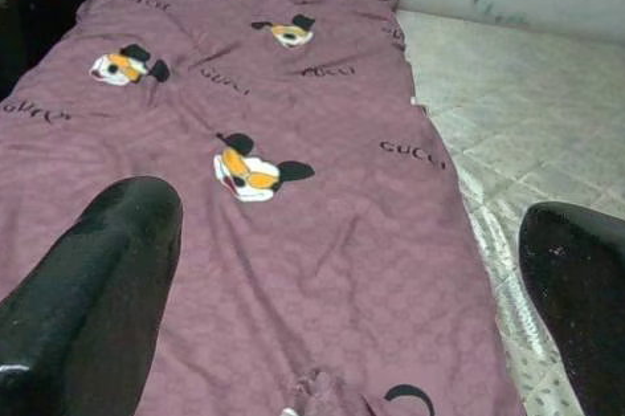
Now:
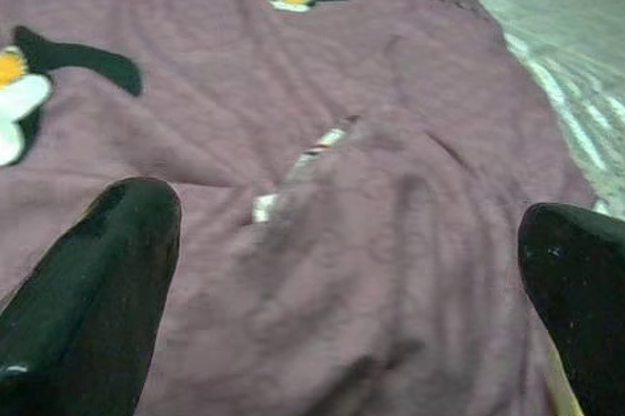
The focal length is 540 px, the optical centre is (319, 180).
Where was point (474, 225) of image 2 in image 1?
out of view
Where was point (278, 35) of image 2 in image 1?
[244, 253]
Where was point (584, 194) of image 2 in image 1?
out of view
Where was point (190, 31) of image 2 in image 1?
hidden
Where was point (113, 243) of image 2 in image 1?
on the gripper
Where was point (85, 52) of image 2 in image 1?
hidden
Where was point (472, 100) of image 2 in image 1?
[418, 305]
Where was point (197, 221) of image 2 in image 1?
out of view
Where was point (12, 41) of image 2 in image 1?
hidden
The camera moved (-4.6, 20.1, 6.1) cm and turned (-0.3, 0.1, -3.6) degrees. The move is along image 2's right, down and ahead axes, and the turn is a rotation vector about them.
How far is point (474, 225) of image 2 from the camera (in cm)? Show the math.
Match in image 1: out of view, so can't triangulate
Depth ≈ 26.4 cm
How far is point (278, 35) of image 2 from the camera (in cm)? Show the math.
Match in image 1: (244, 253)
Lens distortion: small
With the camera's turn undone = (244, 253) rotated by (0.3, -0.1, 3.6) degrees = (239, 245)
Disparity in y = 245 − 35 = 210 px
Pixels from centre = 245 − 180 = 65 px
Depth = (focal length × move down − pixels from centre × move ahead) ÷ disparity = (540 × 20.1 − 65 × 6.1) ÷ 210 = (10854 − 396.5) ÷ 210 = 10457.5 ÷ 210 = 49.8 cm
